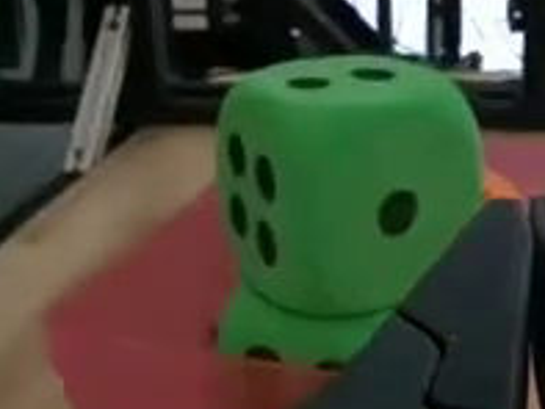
For the spot at (70, 258) and the spot at (20, 407), whose distance to the camera is larger? Format: JSON
Answer: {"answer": "spot at (70, 258)"}
What distance is the spot at (59, 175) from the camera at in cm? Format: JSON
Answer: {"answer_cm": 73.4}
Tell me the distance from the camera to the spot at (510, 230). I need it in cm. Format: JSON
Answer: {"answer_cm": 9.1}
Please determine how far apart the spot at (65, 214) and the spot at (59, 175) are. I need it in cm. Format: JSON
Answer: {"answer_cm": 8.3}
What's the distance from my viewpoint to the spot at (65, 214) in cm? Format: JSON
Answer: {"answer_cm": 65.9}
what is distance of the spot at (29, 283) to the camera
I need it in cm. Format: JSON
Answer: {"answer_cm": 56.5}
Depth of the spot at (123, 67) from the viewer in cm? Format: JSON
Answer: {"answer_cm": 79.2}
